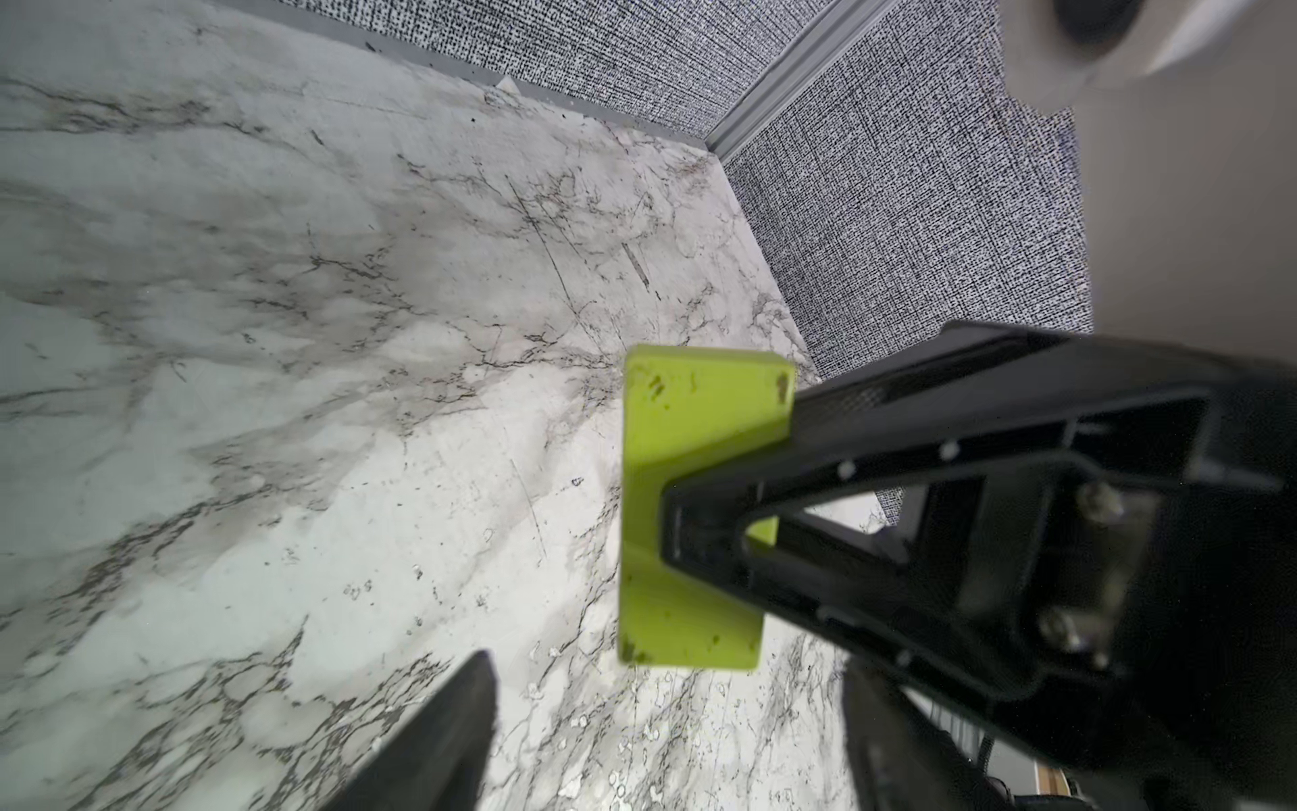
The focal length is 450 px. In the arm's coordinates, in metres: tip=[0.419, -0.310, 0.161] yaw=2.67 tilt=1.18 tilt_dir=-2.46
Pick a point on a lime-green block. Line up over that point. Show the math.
Lime-green block: at (674, 421)
Spot straight below the gripper: (663, 678)
Gap right in the picture ≈ -0.023 m (as if seen from straight overhead; perspective puts the point's pixel right of the landing spot)
Gap up in the picture ≈ 0.036 m
Picture right, in the arm's axes = (cos(yaw), sin(yaw)) = (cos(2.67), sin(2.67)) = (-0.891, 0.454)
Picture up, in the arm's axes = (-sin(yaw), cos(yaw)) = (-0.454, -0.891)
Move = gap right × picture right + gap up × picture up = -0.023 × (-0.891, 0.454) + 0.036 × (-0.454, -0.891) = (0.004, -0.043) m
Goal = tip + move = (0.419, -0.310) + (0.004, -0.043) = (0.423, -0.353) m
Length of the move = √(0.004² + (-0.043)²) = 0.043 m
Already lined up (within 0.02 m)? 0.043 ≥ 0.02, so no
